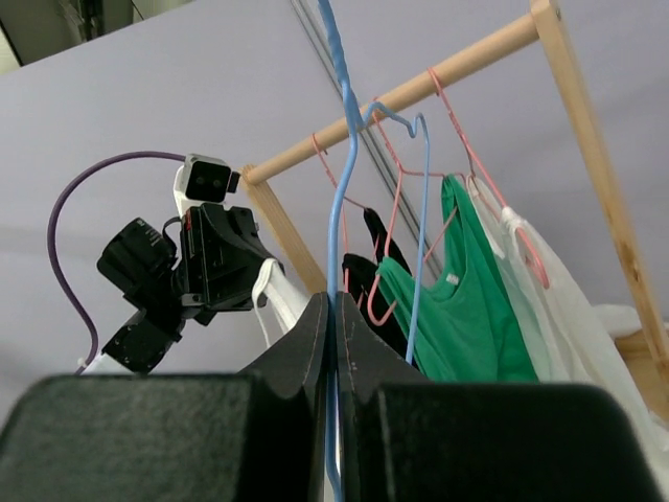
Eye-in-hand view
Q1. For the point at (40, 371) and the point at (549, 39), whose distance to the camera is larger?
A1. point at (40, 371)

Q2. Figure out whether the point at (78, 47) or the point at (70, 475) is nearer the camera.
A2. point at (70, 475)

Q3. Is it the case that the point at (648, 157) is closer to the camera than the point at (188, 364)?
A3. Yes.

Q4. Camera-to-point at (191, 59) range? Use inches. Leave out the unit.
A4. 33.5

Q5. How much distance lies between the point at (191, 59) and the point at (70, 475), point to point? Use inches. Leave out the unit.
A5. 38.1

